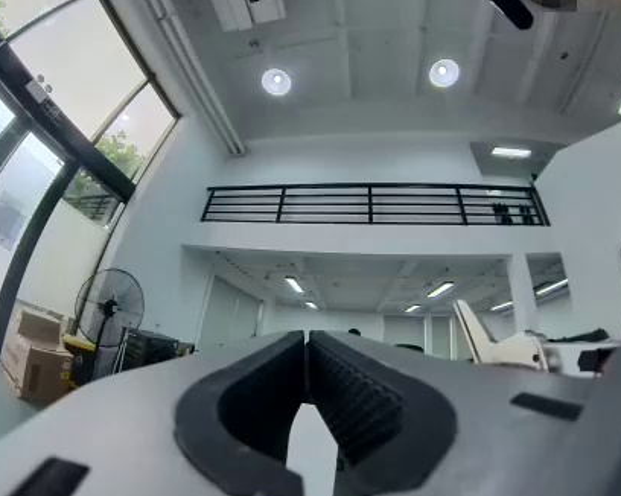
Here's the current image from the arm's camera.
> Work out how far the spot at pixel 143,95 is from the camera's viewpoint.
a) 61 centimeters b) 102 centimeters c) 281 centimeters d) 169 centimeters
c
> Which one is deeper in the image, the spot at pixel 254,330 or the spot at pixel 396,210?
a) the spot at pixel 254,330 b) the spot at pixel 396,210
a
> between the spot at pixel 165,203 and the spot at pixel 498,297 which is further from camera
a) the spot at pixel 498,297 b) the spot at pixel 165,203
a
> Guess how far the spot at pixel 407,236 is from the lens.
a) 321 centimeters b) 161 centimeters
a
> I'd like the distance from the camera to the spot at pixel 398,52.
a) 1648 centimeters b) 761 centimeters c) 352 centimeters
c
